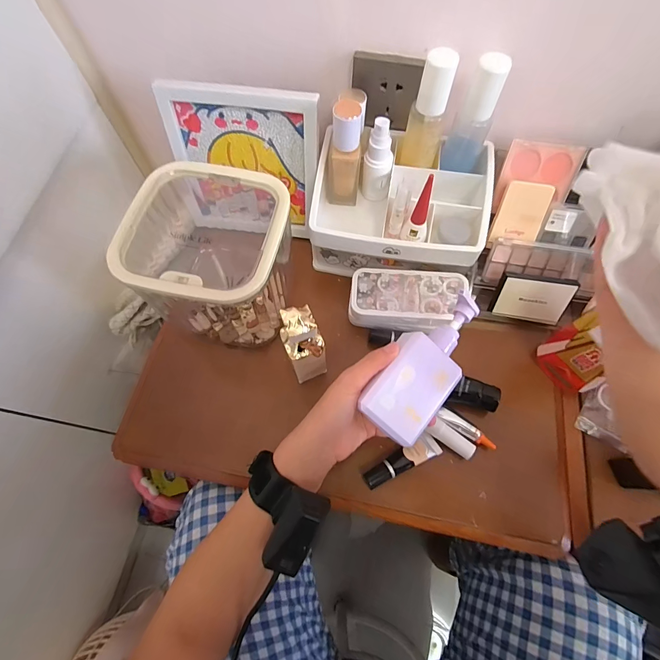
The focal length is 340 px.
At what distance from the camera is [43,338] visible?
41.0 cm

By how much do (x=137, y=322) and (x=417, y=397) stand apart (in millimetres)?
398

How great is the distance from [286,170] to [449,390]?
32.0cm

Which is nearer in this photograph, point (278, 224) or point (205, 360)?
point (278, 224)

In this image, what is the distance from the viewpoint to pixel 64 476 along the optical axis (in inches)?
20.35

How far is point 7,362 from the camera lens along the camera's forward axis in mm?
370

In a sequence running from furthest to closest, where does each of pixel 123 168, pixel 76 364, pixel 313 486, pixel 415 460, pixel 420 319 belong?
pixel 123 168 > pixel 76 364 > pixel 420 319 > pixel 415 460 > pixel 313 486

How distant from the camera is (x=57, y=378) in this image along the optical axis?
44.2 centimetres

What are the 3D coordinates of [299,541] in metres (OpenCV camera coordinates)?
(-0.023, 0.163, 0.265)

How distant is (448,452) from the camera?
0.370 m

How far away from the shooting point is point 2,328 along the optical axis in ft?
1.151

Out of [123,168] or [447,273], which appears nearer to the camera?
[447,273]

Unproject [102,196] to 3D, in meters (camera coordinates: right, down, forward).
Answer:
(-0.322, -0.189, 0.487)

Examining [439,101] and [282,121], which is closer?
[439,101]

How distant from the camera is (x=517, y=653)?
0.340m

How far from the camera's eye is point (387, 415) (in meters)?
0.300

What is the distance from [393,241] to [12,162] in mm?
404

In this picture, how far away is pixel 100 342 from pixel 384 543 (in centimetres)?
68.8

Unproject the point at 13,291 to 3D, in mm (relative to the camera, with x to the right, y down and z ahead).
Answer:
(-326, -40, 356)

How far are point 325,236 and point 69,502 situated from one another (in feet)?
1.847

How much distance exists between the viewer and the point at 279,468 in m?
0.306

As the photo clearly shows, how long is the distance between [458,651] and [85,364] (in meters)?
0.594

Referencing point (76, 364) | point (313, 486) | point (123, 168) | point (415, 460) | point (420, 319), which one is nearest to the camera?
point (313, 486)
